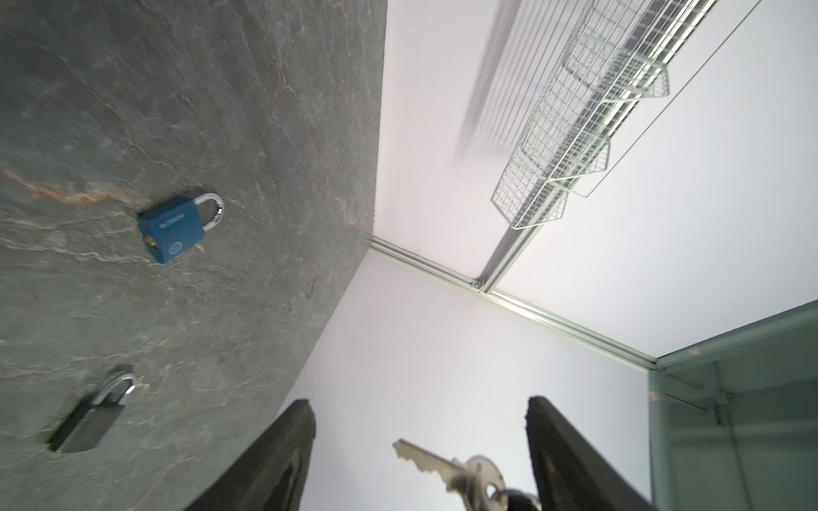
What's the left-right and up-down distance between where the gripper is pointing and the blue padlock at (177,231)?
Left by 17.4 centimeters, up by 0.5 centimeters.

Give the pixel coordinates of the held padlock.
Not visible.

